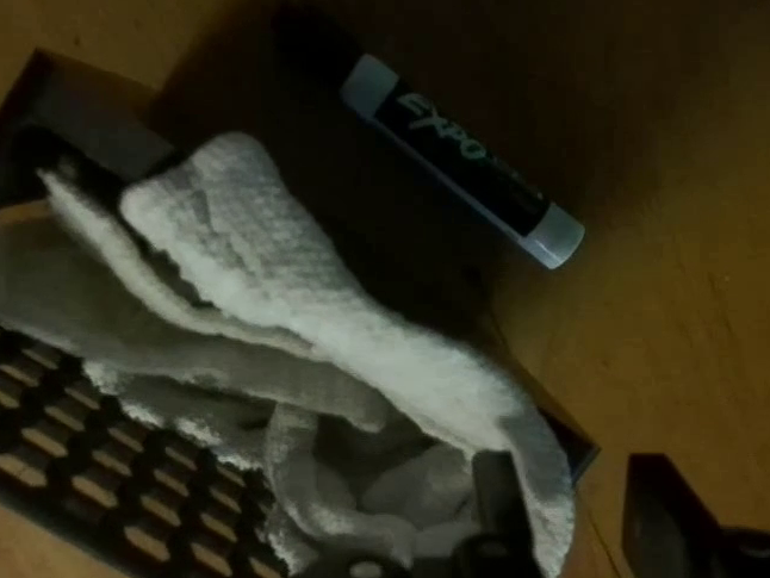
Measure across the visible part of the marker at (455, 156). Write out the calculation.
Physical size ≈ 12.1 cm
Edge pixels: (278, 13), (573, 252)
Size in the image = √((573 − 278)² + (252 − 13)²) = 380 px
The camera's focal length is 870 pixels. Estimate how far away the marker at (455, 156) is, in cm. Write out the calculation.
Distance from the camera = focal length × physical size ÷ size in the image = 870 × 12.1 ÷ 380 = 27.7 cm
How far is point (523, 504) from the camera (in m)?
0.14
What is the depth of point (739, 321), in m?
0.33
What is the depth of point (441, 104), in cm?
29.3
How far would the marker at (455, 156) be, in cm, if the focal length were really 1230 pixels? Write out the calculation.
Distance from the camera = focal length × physical size ÷ size in the image = 1230 × 12.1 ÷ 380 = 39.2 cm
